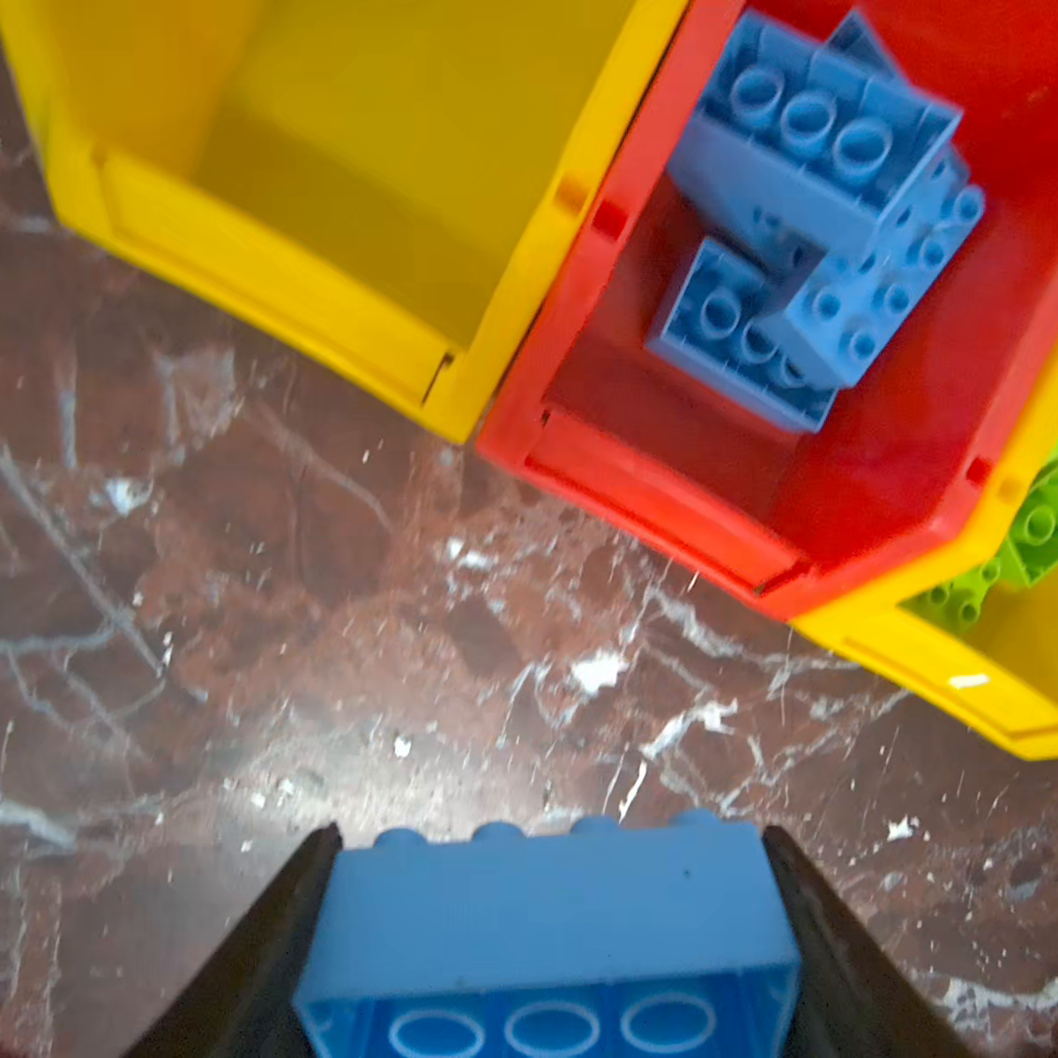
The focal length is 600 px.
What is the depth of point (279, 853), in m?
0.22
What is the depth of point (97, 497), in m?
0.19
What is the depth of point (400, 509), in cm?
21.0
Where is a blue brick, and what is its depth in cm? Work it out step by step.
Position in the image: (593, 942)
Edges: (316, 935), (793, 935)
Span in the image = 793 - 316 = 477 px
Physical span ≈ 6.0 cm
Depth = focal length · physical span / span in the image = 600 · 6.0 / 477 = 7.5 cm
